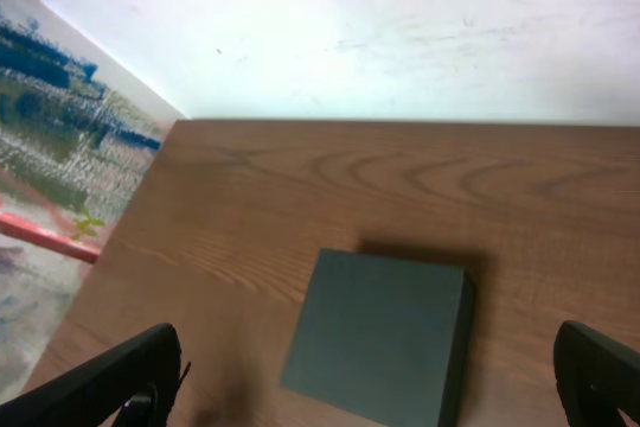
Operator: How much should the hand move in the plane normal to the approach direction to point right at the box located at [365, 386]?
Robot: right: 3 millimeters, down: 283 millimeters
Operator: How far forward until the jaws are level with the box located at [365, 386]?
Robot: approx. 237 millimeters
